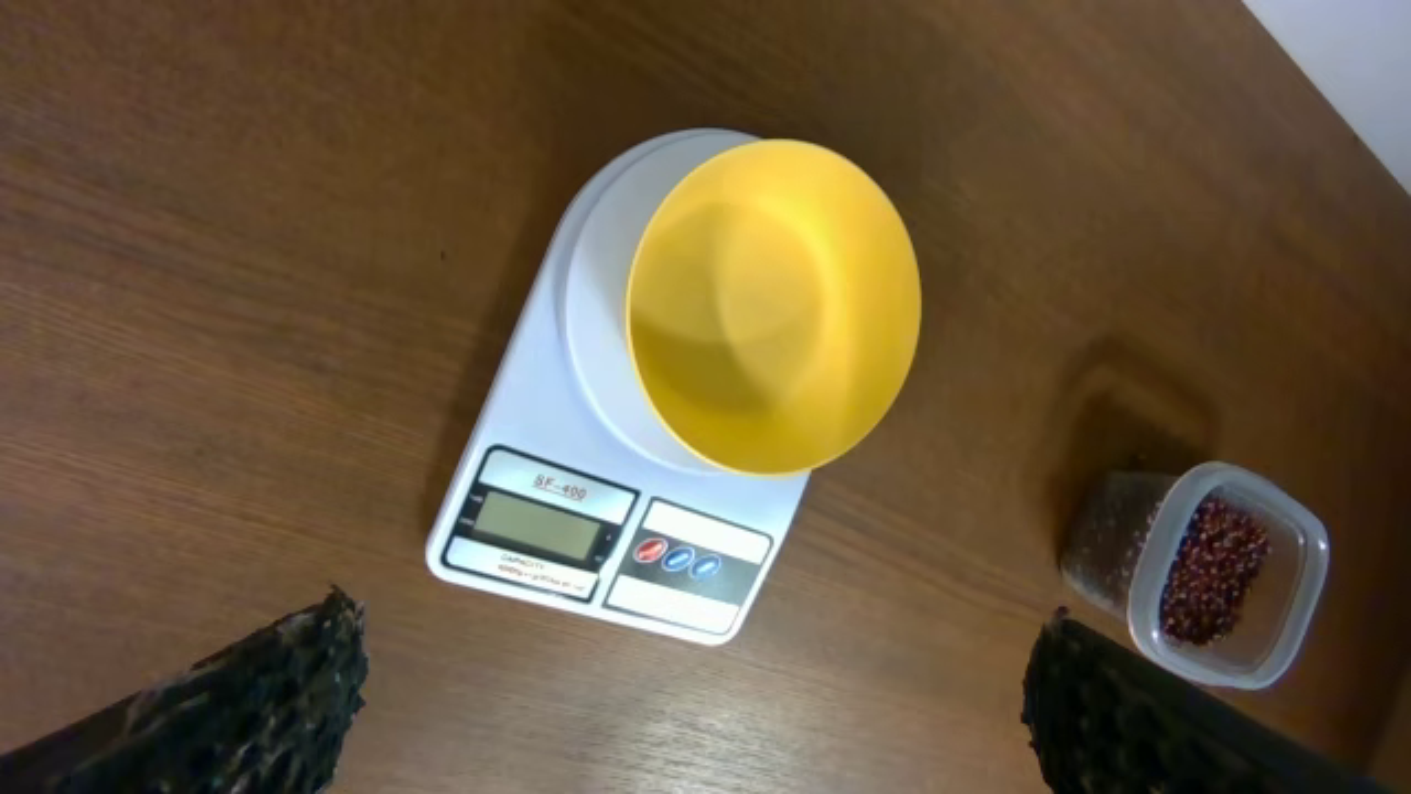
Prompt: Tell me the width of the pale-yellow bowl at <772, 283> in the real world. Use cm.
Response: Approx. 11.4 centimetres

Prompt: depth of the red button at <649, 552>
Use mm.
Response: Approx. 321 millimetres

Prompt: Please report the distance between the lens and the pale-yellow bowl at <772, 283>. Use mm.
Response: Approx. 301 millimetres

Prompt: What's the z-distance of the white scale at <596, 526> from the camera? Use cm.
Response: Approx. 30.9 centimetres

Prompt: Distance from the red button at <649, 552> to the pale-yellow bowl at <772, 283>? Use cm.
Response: Approx. 13.0 centimetres

